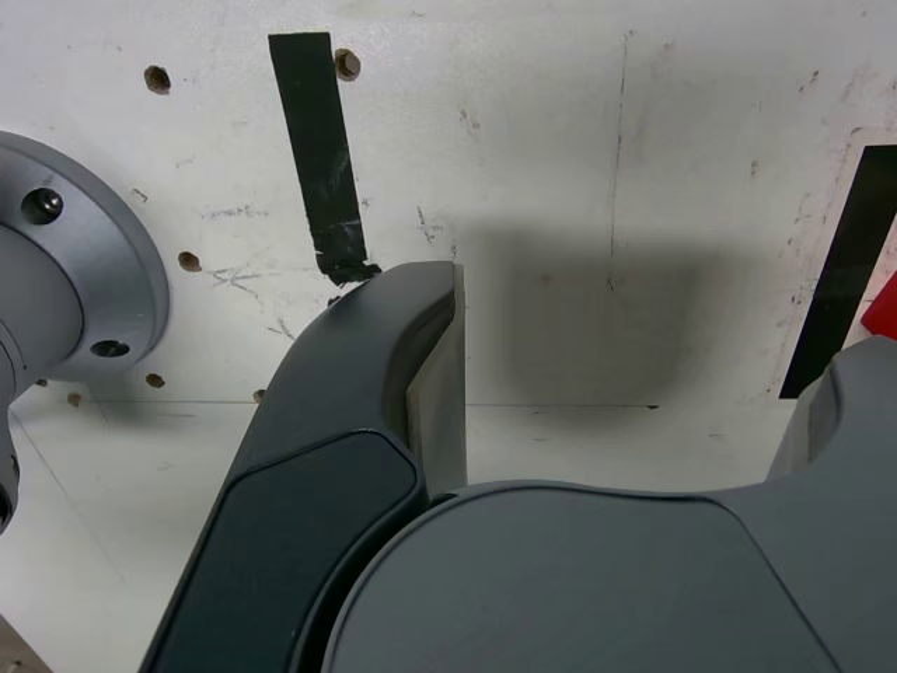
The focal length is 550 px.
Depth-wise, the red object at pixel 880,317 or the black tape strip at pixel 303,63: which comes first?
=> the black tape strip
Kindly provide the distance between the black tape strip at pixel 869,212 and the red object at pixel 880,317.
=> 4.5 centimeters
